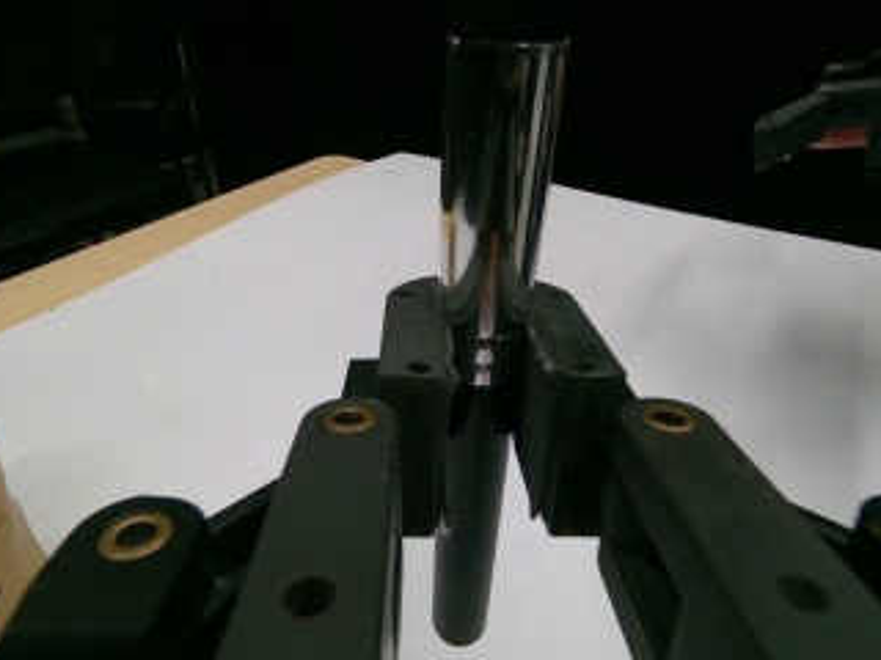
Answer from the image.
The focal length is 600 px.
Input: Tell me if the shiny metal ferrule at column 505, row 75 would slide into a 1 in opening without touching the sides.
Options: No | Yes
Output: Yes
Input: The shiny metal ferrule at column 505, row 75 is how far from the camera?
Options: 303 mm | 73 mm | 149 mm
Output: 73 mm
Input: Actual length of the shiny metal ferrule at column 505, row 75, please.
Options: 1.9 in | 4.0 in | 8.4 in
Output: 1.9 in
